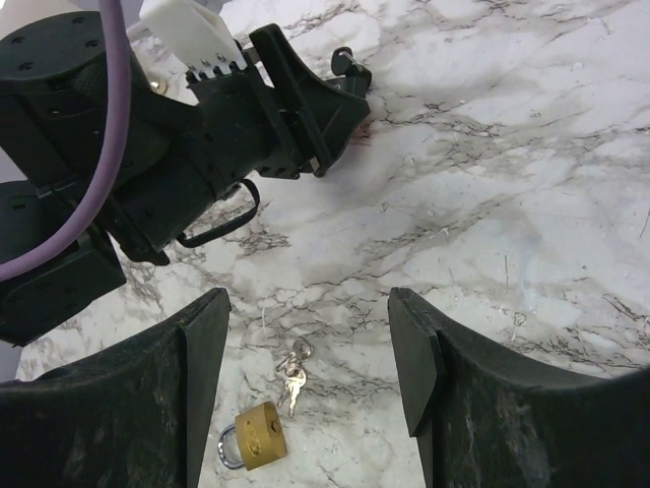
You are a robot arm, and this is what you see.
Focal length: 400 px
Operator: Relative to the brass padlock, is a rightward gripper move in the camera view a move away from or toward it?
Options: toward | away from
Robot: away from
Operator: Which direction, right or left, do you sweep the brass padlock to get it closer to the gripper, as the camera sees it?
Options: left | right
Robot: right
